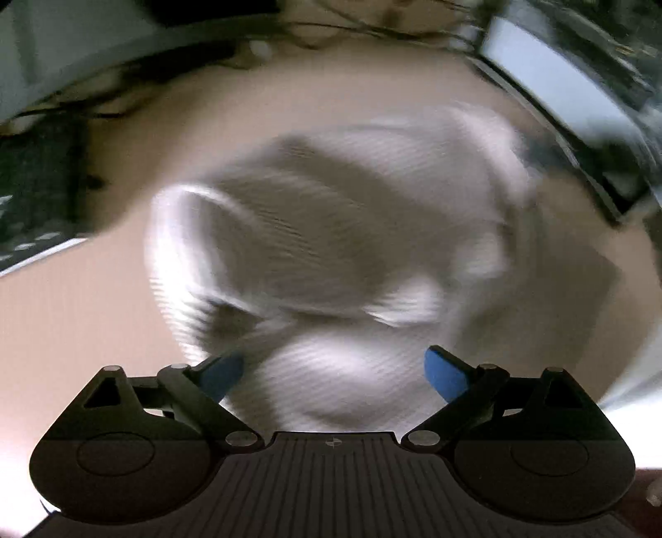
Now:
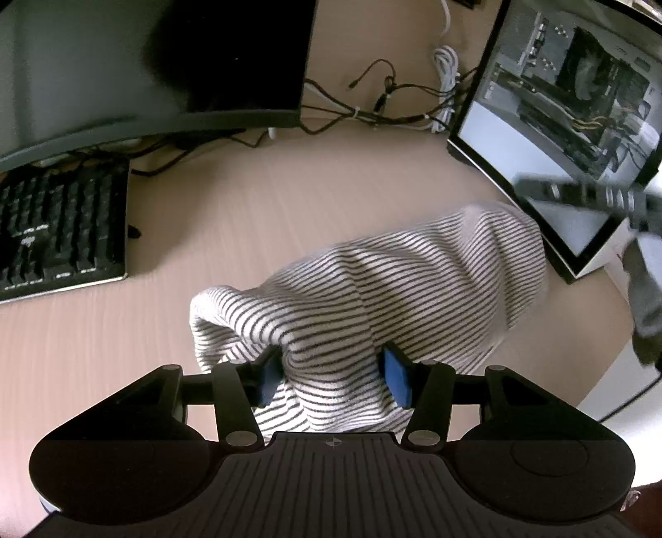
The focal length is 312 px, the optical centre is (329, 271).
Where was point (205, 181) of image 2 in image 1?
[183, 113]
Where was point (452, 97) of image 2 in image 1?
[472, 13]
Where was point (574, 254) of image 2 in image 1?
[619, 194]
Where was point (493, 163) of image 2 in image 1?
[525, 86]
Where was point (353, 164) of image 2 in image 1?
[362, 80]
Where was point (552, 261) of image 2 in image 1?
[596, 200]
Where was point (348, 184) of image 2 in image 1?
[356, 102]
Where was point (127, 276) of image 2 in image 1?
[89, 234]
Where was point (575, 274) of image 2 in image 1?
[620, 221]
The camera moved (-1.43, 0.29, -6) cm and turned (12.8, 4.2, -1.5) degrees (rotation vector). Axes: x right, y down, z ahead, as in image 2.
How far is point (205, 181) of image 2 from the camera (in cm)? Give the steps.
Same point in image 1: (183, 113)
Lens distortion: too large to triangulate
Depth: about 32.5 cm
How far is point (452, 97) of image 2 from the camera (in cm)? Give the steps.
Same point in image 1: (472, 13)
Lens distortion: too large to triangulate
Depth: about 49.9 cm
